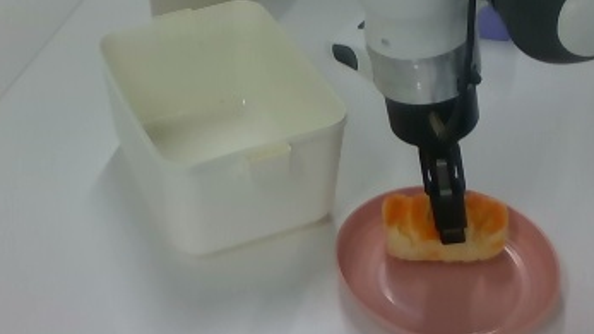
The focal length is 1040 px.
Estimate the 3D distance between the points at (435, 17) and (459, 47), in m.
0.038
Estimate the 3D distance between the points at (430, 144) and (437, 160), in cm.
1.8
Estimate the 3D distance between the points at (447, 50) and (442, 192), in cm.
13.1
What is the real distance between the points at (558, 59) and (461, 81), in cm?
10.9
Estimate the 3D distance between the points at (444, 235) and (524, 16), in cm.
28.5
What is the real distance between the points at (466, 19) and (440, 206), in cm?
16.5
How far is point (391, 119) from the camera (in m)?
0.877
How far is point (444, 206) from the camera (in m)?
0.865
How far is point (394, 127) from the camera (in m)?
0.877
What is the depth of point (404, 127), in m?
0.863
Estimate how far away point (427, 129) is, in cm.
85.1
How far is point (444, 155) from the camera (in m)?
0.866
